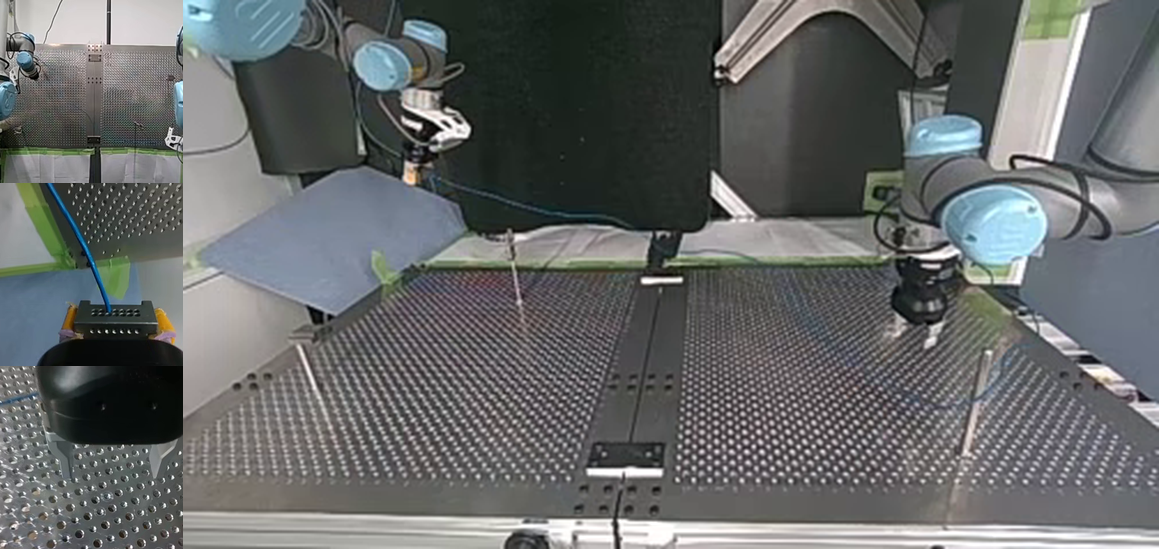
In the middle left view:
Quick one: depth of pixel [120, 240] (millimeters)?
436 millimeters
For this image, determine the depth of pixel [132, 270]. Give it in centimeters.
63.5 centimeters
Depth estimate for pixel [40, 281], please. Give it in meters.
0.652 meters
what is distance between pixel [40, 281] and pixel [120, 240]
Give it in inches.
11.9 inches
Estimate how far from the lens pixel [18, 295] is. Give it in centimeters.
66.6 centimeters
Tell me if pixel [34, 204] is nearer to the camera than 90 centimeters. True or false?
true
